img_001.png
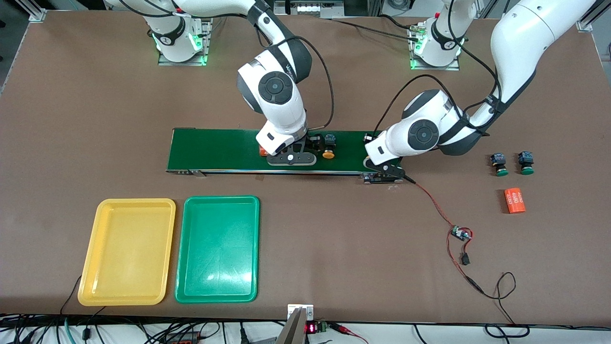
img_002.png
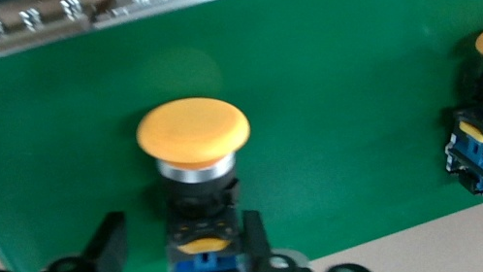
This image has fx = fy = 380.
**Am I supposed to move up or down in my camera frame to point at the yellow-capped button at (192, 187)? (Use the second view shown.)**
up

